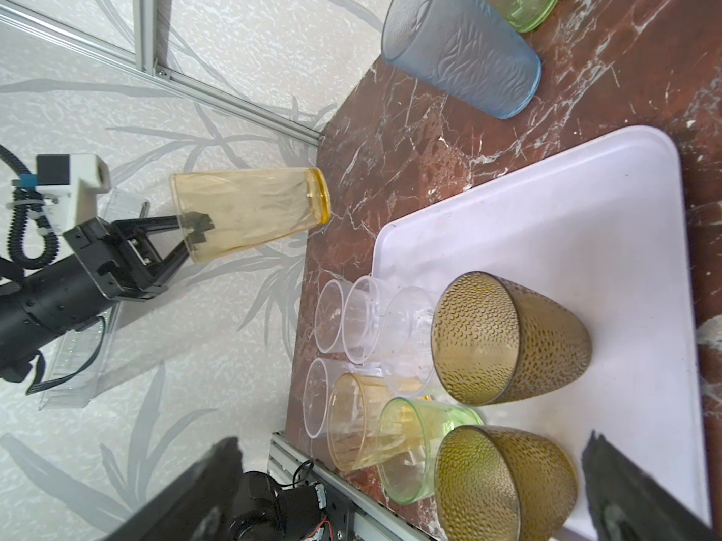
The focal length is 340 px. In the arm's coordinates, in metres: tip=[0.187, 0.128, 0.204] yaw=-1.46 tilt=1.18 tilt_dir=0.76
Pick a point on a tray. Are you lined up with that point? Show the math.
Tray: pixel (575, 226)
Where the gripper would land if lowered straight down: (680, 421)
Offset right in the picture ≈ -0.039 m
Offset up in the picture ≈ 0.132 m
Picture right, in the arm's axes = (cos(yaw), sin(yaw)) = (cos(-1.46), sin(-1.46)) = (0.111, -0.994)
Picture up, in the arm's axes = (-sin(yaw), cos(yaw)) = (0.994, 0.111)
Move = offset right * picture right + offset up * picture up = -0.039 * (0.111, -0.994) + 0.132 * (0.994, 0.111) = (0.127, 0.053) m
Target = tip + move = (0.187, 0.128) + (0.127, 0.053) = (0.314, 0.181) m
Distance to move = sqrt(0.127^2 + 0.053^2) = 0.138 m
Lined up (within 0.02 m)? 0.138 >= 0.02, so no
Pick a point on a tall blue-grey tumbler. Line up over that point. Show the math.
Tall blue-grey tumbler: pixel (449, 40)
Where the gripper would land if lowered straight down: (680, 421)
Offset right in the picture ≈ -0.054 m
Offset up in the picture ≈ 0.262 m
Picture right, in the arm's axes = (cos(yaw), sin(yaw)) = (cos(-1.46), sin(-1.46)) = (0.111, -0.994)
Picture up, in the arm's axes = (-sin(yaw), cos(yaw)) = (0.994, 0.111)
Move = offset right * picture right + offset up * picture up = -0.054 * (0.111, -0.994) + 0.262 * (0.994, 0.111) = (0.254, 0.083) m
Target = tip + move = (0.187, 0.128) + (0.254, 0.083) = (0.441, 0.211) m
Distance to move = sqrt(0.254^2 + 0.083^2) = 0.267 m
Lined up before moving (within 0.02 m)? 0.267 >= 0.02, so no
